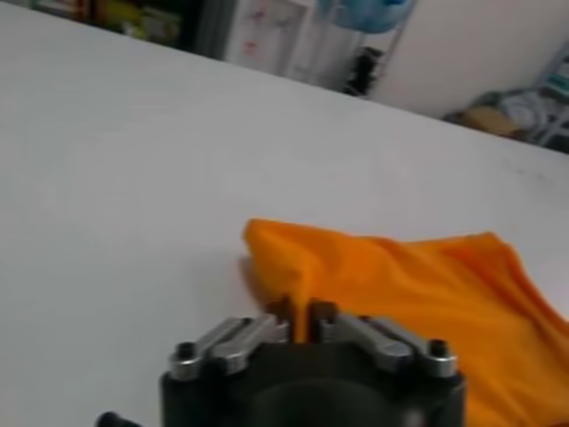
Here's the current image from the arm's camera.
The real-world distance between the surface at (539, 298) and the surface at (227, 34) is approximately 1.38m.
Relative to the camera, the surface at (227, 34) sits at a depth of 1.42m.
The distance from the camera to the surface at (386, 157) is 0.51m.
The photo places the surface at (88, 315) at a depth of 0.20m.
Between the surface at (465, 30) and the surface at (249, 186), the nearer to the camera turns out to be the surface at (249, 186).
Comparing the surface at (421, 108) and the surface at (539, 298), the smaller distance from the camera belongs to the surface at (539, 298).
